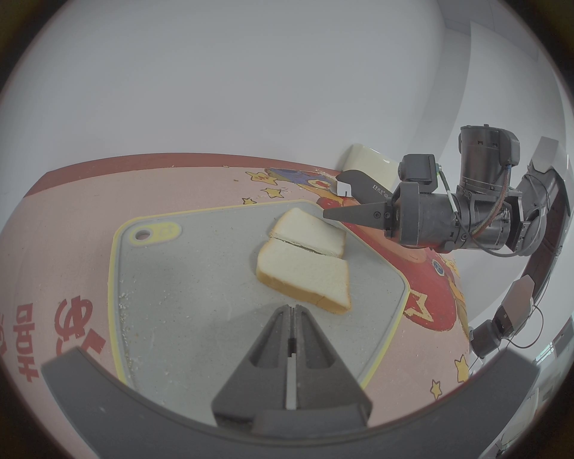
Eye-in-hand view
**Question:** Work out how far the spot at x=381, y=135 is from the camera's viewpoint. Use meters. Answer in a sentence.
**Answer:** Measured from the camera, the spot at x=381, y=135 is 0.710 m away.

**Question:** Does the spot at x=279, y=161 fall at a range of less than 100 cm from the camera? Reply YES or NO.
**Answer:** YES

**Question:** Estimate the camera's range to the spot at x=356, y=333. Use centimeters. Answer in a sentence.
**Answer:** Seen from the camera, the spot at x=356, y=333 lies at a depth of 9.3 cm.

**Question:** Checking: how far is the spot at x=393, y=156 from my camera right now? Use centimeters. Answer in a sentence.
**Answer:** The distance between the lens and the spot at x=393, y=156 is 93.3 cm.

